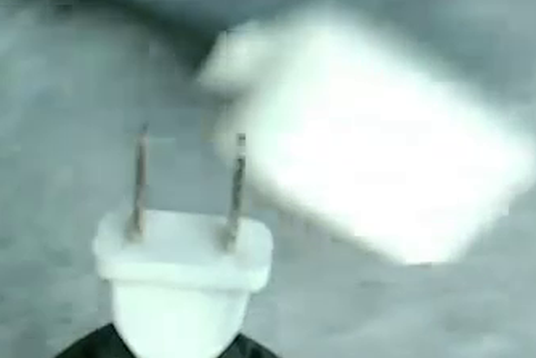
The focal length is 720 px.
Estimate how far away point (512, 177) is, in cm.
12.2
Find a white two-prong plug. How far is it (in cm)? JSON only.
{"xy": [185, 273], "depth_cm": 10.1}
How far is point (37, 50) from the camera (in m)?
0.134
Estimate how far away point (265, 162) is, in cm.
12.5
